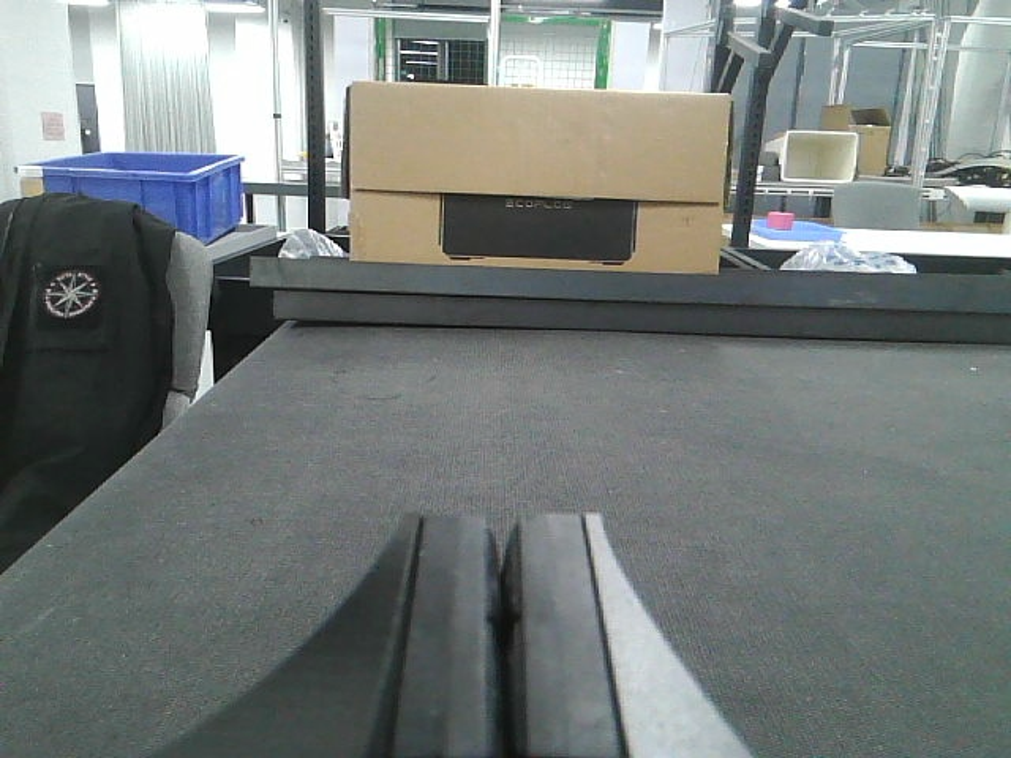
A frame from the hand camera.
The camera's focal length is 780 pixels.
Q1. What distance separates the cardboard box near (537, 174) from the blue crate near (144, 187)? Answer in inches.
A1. They're about 32.2 inches apart.

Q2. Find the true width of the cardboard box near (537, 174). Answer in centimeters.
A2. The cardboard box near (537, 174): about 20.7 centimeters.

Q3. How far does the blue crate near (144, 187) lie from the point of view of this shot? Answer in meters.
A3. 1.391 meters, roughly.

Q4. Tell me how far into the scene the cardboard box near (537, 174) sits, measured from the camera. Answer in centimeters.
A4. Maybe 92.3 centimeters.

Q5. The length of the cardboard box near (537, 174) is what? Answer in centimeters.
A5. close to 45.1 centimeters

